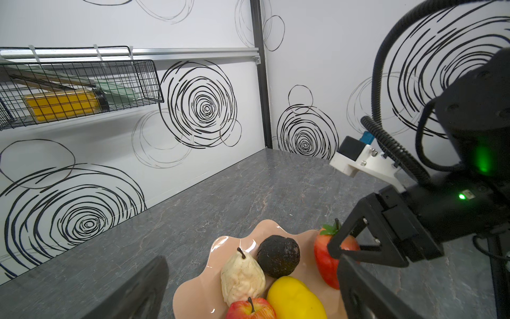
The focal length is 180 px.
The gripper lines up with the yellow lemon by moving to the right.
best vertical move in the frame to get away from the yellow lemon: up
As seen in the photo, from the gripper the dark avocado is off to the right.
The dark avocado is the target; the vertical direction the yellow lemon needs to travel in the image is up.
